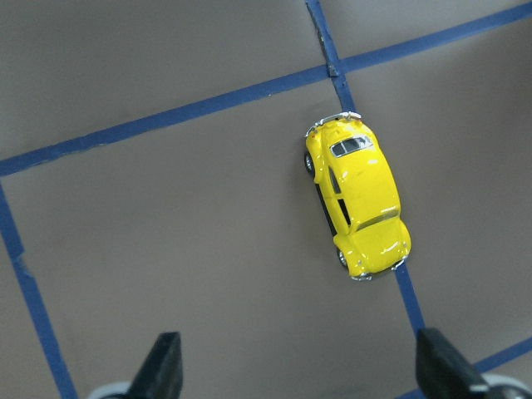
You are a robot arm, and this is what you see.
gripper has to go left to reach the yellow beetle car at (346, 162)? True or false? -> False.
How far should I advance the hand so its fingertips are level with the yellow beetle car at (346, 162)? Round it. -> 9 centimeters from the fingertips.
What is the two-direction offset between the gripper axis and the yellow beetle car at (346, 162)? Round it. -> It's 4 centimeters to the right and 7 centimeters up.
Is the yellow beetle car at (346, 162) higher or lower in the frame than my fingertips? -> In the frame, the yellow beetle car at (346, 162) appears higher than the fingertips.
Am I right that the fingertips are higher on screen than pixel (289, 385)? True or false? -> True.
